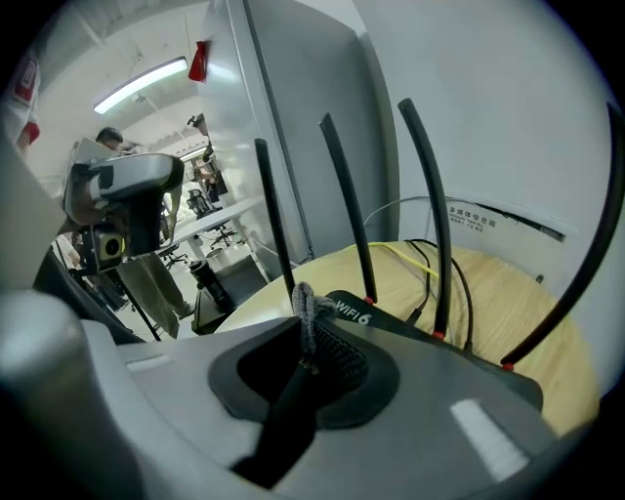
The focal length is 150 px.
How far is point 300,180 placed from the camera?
303mm

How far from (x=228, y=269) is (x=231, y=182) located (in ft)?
1.640

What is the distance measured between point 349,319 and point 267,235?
1.167 ft

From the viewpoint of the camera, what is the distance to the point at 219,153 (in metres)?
0.462

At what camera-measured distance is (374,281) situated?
148 millimetres

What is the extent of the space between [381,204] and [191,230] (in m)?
1.079

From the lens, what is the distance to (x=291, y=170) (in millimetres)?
282

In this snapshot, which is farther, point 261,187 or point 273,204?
point 261,187

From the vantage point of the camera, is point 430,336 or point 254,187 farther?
point 254,187

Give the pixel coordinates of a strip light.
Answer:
(142, 85)

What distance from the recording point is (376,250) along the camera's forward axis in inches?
10.88

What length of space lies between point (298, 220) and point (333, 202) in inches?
4.96

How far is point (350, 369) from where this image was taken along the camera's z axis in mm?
62

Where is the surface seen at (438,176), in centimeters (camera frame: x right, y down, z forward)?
(7.5, -4.2, 6.6)

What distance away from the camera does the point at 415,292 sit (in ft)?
0.584

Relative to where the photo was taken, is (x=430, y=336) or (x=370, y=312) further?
(x=370, y=312)

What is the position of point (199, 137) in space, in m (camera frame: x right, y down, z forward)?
(-2.524, -2.458, 2.359)

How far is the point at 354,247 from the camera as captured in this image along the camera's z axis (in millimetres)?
308
